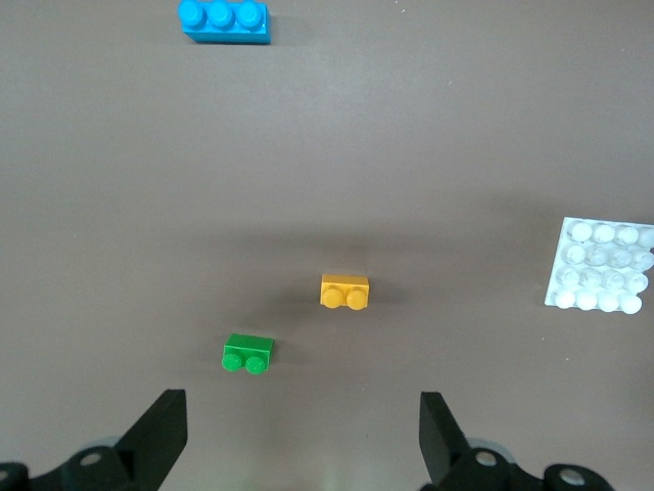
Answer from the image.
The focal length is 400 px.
The spot at pixel [298, 127] has a depth from the camera of 0.505 m.
The spot at pixel [465, 217] has a depth from the camera of 0.536 m.
The spot at pixel [217, 56] has a depth from the camera of 0.485 m.
The spot at pixel [401, 271] has a depth from the camera of 0.553 m.
The spot at pixel [436, 333] has a depth from the camera of 0.577 m.
The spot at pixel [289, 254] has a depth from the camera of 0.546 m.
